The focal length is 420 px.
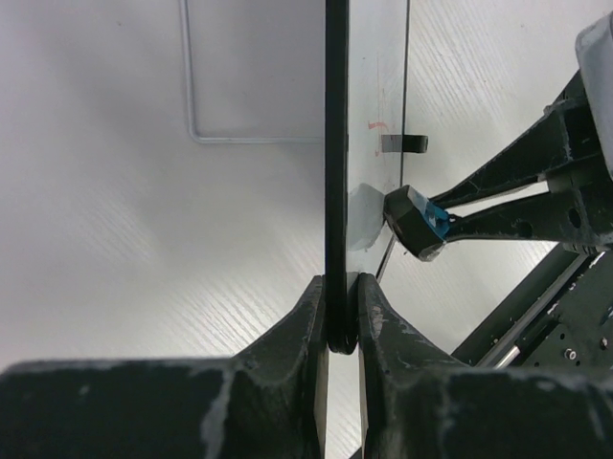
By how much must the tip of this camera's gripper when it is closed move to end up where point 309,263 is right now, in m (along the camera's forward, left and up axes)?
(0.160, 0.011, -0.006)

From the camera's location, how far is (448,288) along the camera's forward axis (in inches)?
13.68

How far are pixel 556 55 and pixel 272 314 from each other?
0.34 m

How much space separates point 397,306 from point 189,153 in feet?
0.65

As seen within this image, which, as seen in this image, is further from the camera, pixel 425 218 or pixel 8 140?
pixel 8 140

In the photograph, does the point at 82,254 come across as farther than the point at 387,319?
Yes

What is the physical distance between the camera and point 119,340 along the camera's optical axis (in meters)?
0.28

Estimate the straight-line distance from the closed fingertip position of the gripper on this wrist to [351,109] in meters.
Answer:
0.06

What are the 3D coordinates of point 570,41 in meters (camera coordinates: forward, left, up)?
(0.357, -0.244, 0.175)

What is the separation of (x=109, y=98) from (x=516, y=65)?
12.56 inches

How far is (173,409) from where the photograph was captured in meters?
0.03

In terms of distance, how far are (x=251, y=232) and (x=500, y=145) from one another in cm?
22.7

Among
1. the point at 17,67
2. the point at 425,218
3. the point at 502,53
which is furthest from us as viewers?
the point at 502,53

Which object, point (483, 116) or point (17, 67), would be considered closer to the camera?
point (17, 67)

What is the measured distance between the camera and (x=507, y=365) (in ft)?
1.21

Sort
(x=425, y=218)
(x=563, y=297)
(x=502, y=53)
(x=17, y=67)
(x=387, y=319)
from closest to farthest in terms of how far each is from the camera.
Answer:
(x=387, y=319) < (x=425, y=218) < (x=17, y=67) < (x=502, y=53) < (x=563, y=297)

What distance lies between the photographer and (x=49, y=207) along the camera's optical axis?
261mm

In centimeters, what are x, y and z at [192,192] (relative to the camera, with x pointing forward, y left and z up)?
(28.1, 7.4, 2.4)

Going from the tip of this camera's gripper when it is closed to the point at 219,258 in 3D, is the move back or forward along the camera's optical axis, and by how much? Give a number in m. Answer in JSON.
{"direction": "forward", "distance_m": 0.142}

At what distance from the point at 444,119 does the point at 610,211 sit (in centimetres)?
22.0

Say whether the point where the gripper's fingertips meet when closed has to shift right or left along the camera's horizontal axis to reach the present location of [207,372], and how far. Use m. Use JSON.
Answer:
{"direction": "left", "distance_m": 0.023}

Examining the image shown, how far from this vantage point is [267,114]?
28.9 cm

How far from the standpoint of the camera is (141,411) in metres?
0.03

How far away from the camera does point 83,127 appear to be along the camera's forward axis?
261 millimetres

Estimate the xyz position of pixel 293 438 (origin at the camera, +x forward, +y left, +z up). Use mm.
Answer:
(64, 2, -33)

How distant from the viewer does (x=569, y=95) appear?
0.465 ft

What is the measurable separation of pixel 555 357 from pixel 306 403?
0.40m
